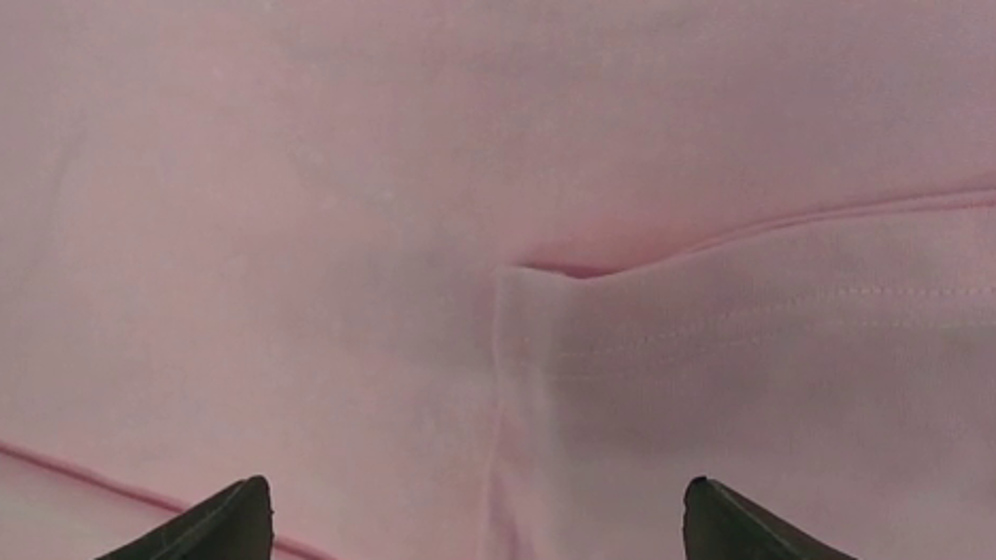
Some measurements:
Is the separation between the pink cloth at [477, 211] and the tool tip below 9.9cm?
Yes
